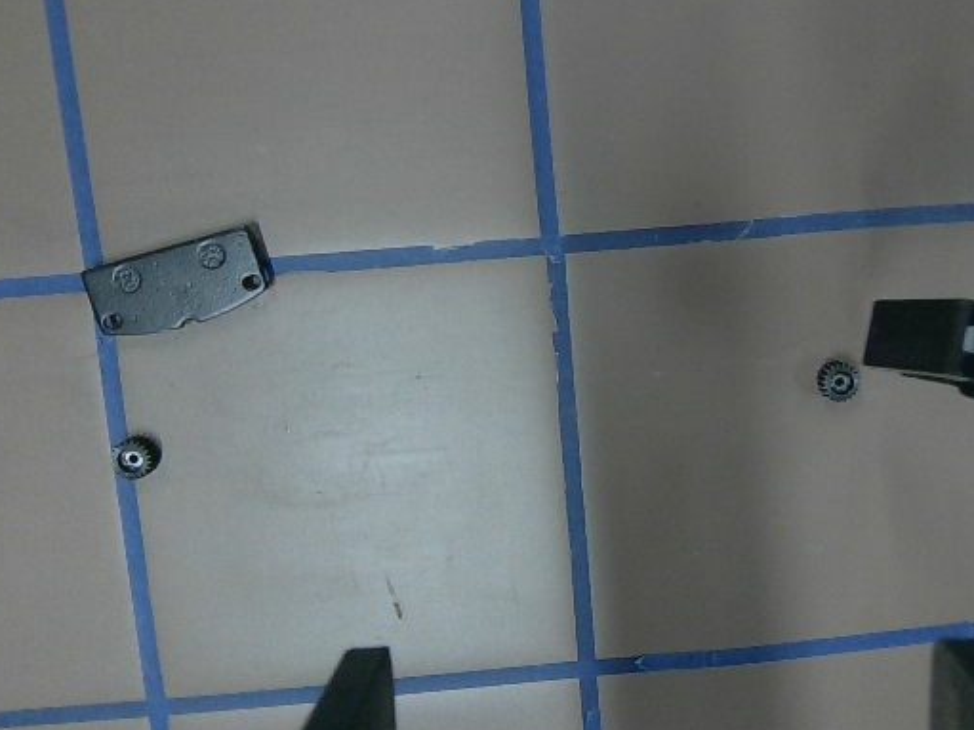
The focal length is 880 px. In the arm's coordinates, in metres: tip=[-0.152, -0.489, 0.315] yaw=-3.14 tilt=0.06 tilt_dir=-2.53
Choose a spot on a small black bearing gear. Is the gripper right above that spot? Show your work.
Small black bearing gear: pixel (136, 456)
Going straight down, the gripper lands at: (587, 403)
Offset right in the picture ≈ -0.241 m
Offset up in the picture ≈ -0.022 m
Picture right, in the arm's axes = (cos(yaw), sin(yaw)) = (cos(-3.14), sin(-3.14)) = (-1.000, -0.002)
Picture up, in the arm's axes = (-sin(yaw), cos(yaw)) = (0.002, -1.000)
Move = offset right × picture right + offset up × picture up = -0.241 × (-1.000, -0.002) + (-0.022) × (0.002, -1.000) = (0.241, 0.022) m
Goal = tip + move = (-0.152, -0.489) + (0.241, 0.022) = (0.089, -0.467) m
Length of the move = √(0.241² + 0.022²) = 0.242 m
Lined up (within 0.02 m)? 0.242 ≥ 0.02, so no
